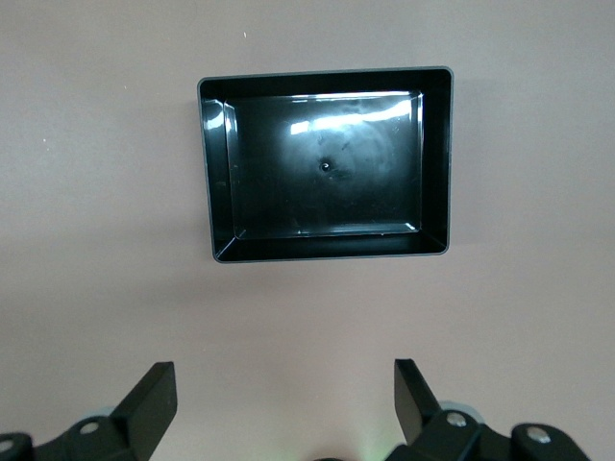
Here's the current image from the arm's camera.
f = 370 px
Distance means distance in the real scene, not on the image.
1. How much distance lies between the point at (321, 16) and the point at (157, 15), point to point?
24.0 cm
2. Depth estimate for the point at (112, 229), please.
60.6 cm
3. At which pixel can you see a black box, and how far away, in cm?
(437, 162), 52.1 cm
